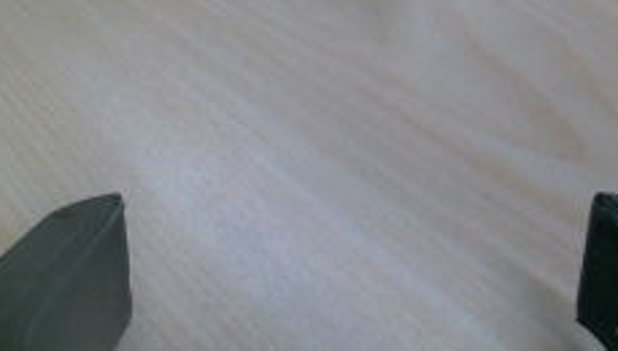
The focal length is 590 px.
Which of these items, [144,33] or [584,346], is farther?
[144,33]

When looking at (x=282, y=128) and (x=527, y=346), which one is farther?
(x=282, y=128)

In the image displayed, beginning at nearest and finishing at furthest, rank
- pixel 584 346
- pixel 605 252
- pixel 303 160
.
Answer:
pixel 605 252 < pixel 584 346 < pixel 303 160

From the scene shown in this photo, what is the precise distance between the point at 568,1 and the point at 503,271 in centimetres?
8.2

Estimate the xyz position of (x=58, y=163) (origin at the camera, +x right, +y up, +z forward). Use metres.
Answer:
(-0.062, 0.003, 0.143)

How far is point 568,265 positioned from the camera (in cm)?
12.0

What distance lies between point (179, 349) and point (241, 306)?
1.5 centimetres

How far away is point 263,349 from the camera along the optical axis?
0.12m

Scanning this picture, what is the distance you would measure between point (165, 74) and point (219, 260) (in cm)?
5.7

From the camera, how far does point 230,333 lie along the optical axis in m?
0.12

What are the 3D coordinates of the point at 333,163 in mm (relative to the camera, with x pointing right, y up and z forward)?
(6, 3, 137)

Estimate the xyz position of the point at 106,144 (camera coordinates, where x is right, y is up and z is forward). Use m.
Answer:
(-0.050, 0.008, 0.145)

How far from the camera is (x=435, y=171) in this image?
134 mm

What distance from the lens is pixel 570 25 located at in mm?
154

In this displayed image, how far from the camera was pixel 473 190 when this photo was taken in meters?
0.13

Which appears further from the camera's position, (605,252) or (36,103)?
(36,103)

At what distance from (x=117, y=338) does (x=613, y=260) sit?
0.08m

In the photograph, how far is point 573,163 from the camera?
0.13m

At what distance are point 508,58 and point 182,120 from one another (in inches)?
3.30

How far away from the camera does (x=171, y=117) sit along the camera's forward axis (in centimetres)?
14.8

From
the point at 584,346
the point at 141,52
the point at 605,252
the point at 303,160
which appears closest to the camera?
the point at 605,252

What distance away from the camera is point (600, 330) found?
0.320 feet

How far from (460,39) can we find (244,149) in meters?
0.06
